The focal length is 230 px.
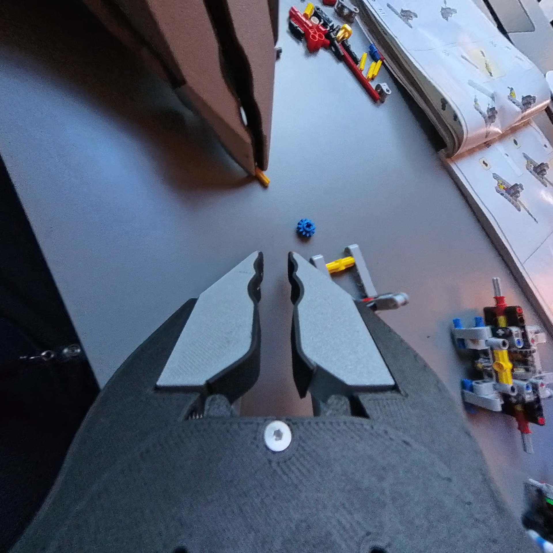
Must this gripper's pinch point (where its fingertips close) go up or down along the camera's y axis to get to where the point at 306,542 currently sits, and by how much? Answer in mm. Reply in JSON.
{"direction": "down", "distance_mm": 57}

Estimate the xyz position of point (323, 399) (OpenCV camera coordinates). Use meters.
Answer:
(0.015, 0.038, 0.072)

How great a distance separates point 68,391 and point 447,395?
0.698 ft

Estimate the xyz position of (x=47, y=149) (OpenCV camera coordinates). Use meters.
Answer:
(-0.132, -0.073, 0.134)

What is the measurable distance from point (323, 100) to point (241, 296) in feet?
0.672

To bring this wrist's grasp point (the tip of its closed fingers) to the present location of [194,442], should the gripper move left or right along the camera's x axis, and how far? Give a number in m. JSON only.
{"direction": "left", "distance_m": 0.017}

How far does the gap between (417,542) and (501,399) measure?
20.7 cm

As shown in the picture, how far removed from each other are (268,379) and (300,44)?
285 millimetres

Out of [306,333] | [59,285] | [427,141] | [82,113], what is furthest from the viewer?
[427,141]

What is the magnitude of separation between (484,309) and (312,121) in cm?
22.2

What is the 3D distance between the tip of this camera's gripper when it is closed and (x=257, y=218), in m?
0.032

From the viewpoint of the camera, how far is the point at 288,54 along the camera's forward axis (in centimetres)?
20.4

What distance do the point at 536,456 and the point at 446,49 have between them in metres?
0.401

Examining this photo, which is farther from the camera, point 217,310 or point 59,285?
point 59,285

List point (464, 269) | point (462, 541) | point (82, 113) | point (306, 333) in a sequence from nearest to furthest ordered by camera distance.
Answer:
1. point (462, 541)
2. point (306, 333)
3. point (82, 113)
4. point (464, 269)

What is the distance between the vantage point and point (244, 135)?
14.0cm

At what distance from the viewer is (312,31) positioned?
0.210 meters

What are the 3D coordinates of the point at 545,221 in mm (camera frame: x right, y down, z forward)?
(302, -61, 261)

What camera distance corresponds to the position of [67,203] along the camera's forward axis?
13.1cm

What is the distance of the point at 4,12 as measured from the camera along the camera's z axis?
0.142 meters

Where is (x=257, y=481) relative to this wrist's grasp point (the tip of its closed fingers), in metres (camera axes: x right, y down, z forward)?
(-0.003, 0.052, -0.109)

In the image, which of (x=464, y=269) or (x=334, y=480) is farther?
(x=464, y=269)

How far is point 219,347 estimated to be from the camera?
0.243 ft

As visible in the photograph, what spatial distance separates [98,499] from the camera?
4.1 cm

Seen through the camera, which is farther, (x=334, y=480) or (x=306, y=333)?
(x=306, y=333)

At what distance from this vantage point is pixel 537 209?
26.0 cm

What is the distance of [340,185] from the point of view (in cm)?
19.2
